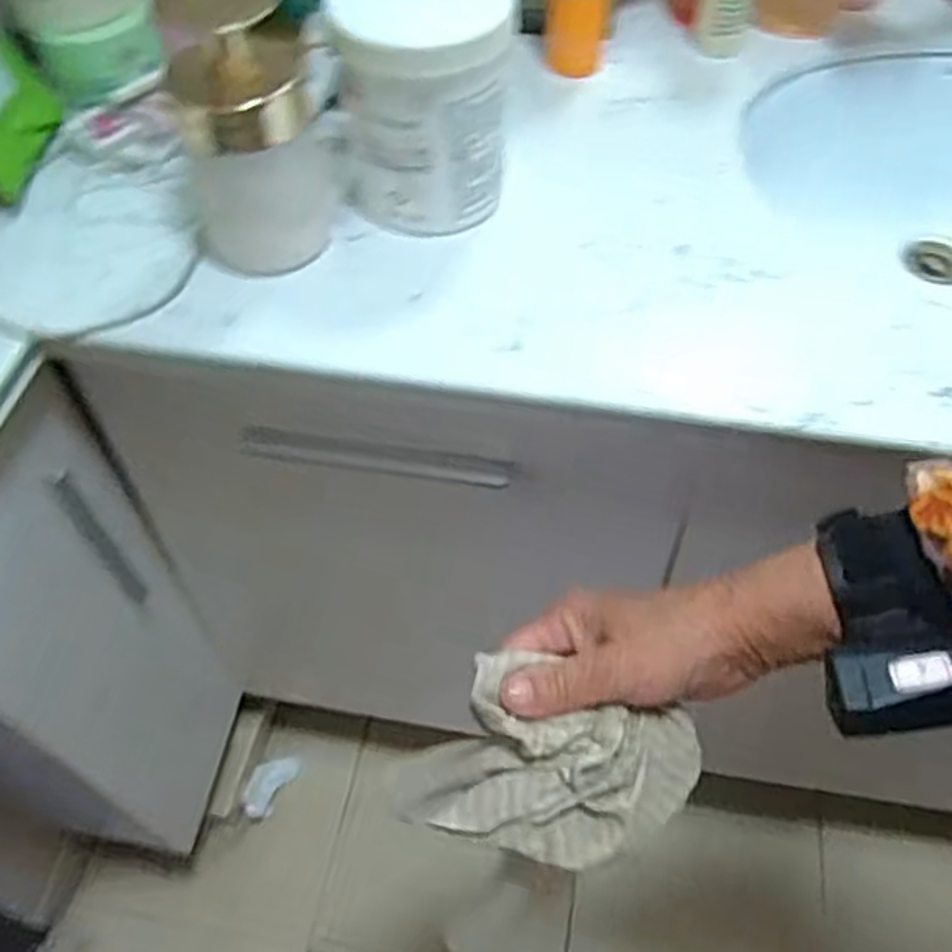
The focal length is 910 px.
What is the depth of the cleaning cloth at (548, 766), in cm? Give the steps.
Endpoints: (417, 755), (659, 830)
Real span ~ 11.8 cm
Span in pixels = sqrt((659 - 417)**2 + (830 - 755)**2) = 253 px
Distance = focal length * real span / span in pixels = 910 * 11.8 / 253 = 42.4 cm
